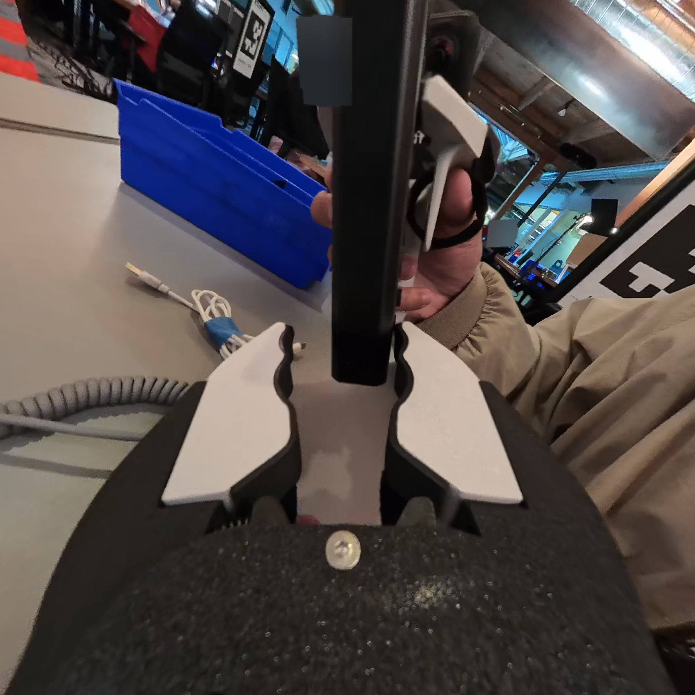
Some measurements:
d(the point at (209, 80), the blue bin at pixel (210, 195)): 3.061 metres
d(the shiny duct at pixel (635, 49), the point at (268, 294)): 4.095 metres
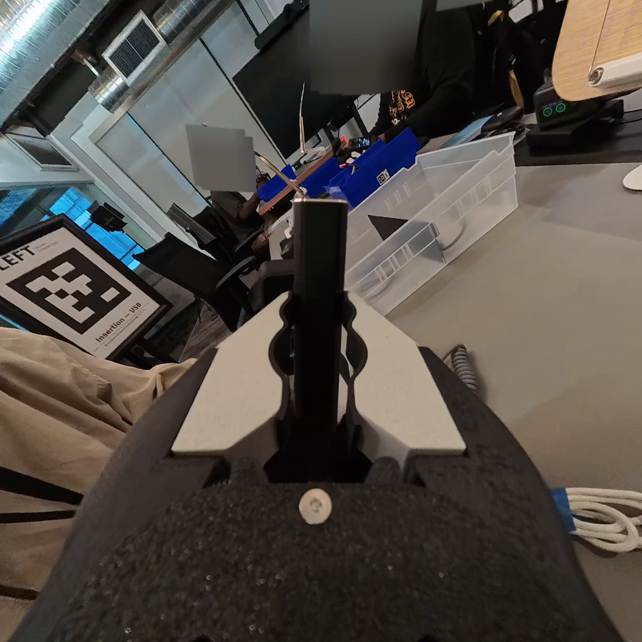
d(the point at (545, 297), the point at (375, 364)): 0.286 metres
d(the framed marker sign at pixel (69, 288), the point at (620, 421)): 0.873 metres
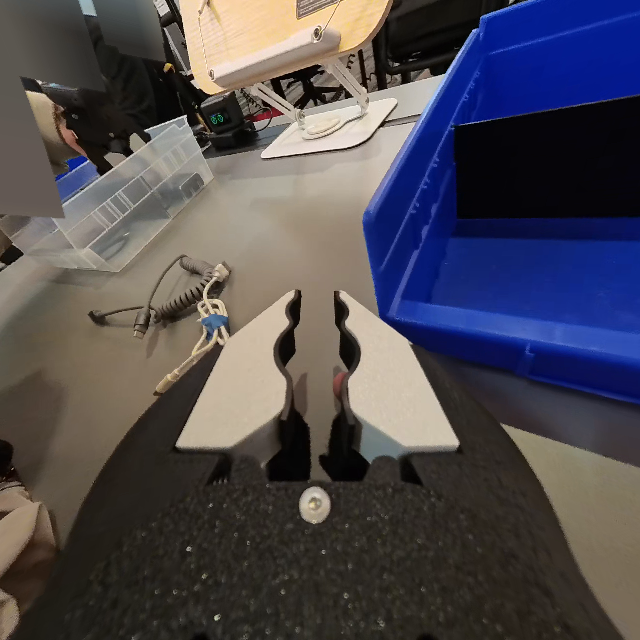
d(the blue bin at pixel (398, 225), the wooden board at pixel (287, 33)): 0.374 metres
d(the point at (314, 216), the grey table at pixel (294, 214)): 0.034 metres
